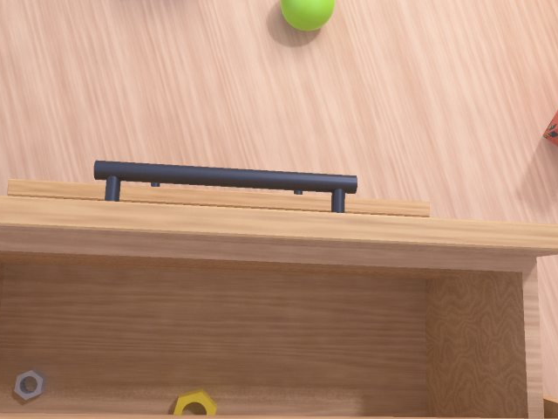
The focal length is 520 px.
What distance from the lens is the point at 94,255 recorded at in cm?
24.1

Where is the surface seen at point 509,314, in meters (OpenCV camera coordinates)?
(0.118, 0.054, 0.266)

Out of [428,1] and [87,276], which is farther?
[428,1]

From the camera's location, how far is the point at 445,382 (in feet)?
1.11

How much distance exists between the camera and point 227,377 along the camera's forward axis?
354 millimetres

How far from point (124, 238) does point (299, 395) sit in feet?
0.61

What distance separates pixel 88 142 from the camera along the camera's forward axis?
548mm

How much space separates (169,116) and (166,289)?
0.26 meters

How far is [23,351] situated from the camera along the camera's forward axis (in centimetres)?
34.3

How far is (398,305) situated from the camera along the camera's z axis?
0.38 meters

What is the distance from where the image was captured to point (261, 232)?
21.6 cm

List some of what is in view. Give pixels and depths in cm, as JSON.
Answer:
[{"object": "nut", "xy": [22, 388], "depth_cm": 33.4}]

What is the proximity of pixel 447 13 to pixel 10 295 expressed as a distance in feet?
1.80

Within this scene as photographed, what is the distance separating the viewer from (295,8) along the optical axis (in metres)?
0.55

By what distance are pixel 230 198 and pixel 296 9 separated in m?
0.27

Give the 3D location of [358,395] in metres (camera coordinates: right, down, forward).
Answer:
(0.055, 0.129, 0.362)
